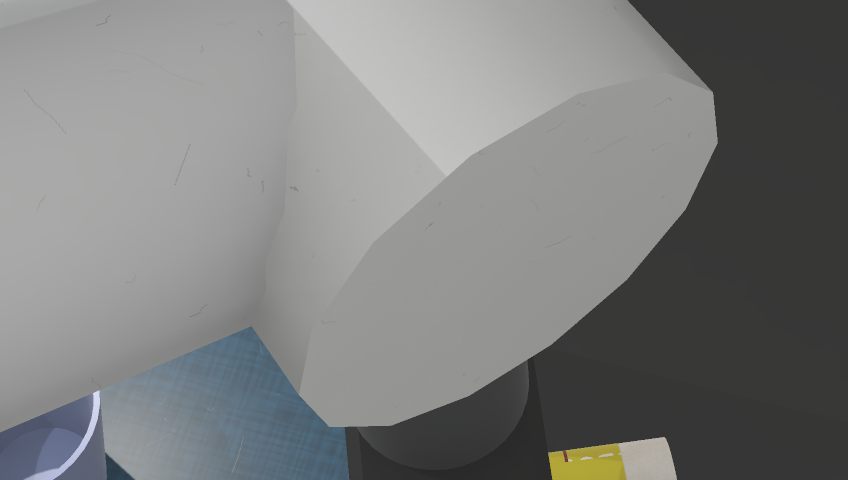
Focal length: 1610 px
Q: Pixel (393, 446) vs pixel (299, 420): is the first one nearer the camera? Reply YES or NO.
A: YES.
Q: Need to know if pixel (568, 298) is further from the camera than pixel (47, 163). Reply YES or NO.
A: YES.
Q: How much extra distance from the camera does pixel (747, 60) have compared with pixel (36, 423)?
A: 871 millimetres.
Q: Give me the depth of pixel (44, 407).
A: 243 millimetres.
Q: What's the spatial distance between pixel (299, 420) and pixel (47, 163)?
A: 639 millimetres.
